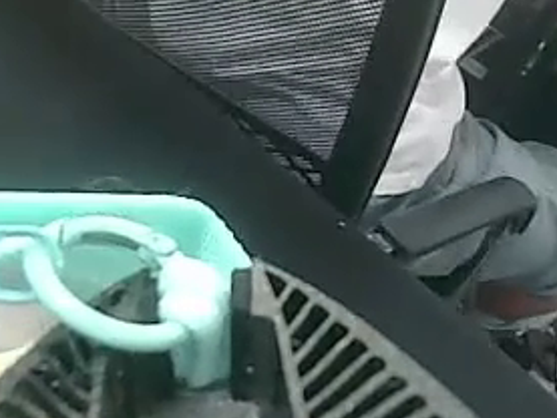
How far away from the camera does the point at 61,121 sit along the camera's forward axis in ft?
1.608

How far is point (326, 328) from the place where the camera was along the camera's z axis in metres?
0.115

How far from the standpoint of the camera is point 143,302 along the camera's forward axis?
12.9 cm

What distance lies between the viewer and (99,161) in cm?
48.0

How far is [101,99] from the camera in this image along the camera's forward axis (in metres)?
0.519

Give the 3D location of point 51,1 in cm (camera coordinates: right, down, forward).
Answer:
(-14.2, -13.1, 56.9)

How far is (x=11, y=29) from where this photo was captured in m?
0.532

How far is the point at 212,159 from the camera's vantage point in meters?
0.521

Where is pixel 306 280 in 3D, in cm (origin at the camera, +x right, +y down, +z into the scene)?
(1.5, 3.7, 48.0)

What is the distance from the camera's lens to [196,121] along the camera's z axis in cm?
54.0

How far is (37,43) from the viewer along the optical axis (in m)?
0.532
